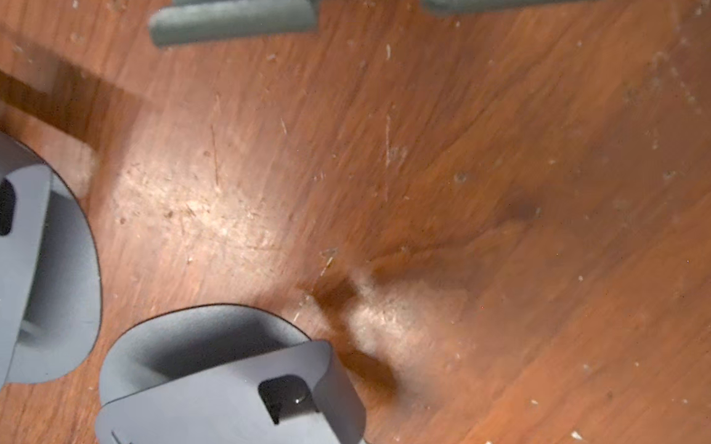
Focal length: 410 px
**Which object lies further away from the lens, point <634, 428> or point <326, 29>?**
point <634, 428>

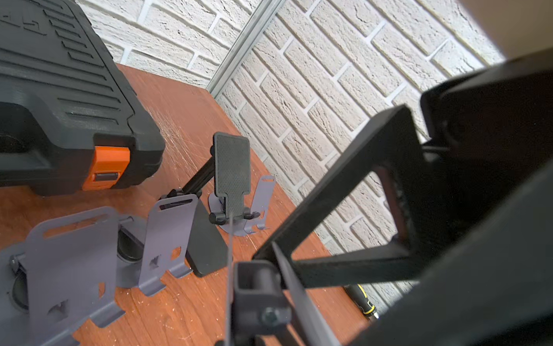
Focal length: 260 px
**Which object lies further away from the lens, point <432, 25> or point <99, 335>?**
point <432, 25>

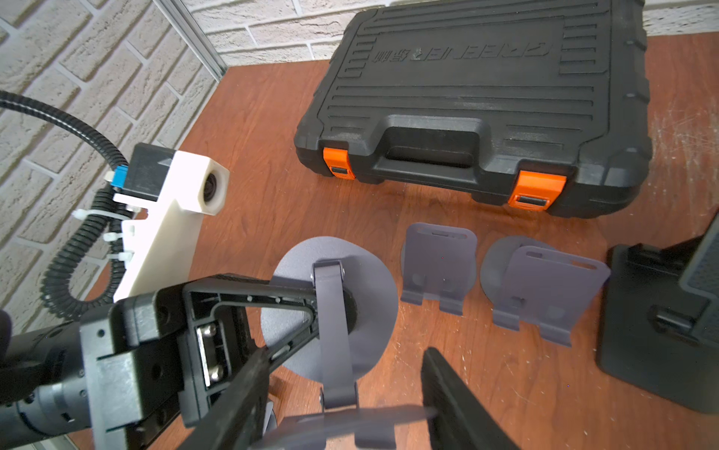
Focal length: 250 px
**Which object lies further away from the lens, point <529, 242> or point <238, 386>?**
point <529, 242>

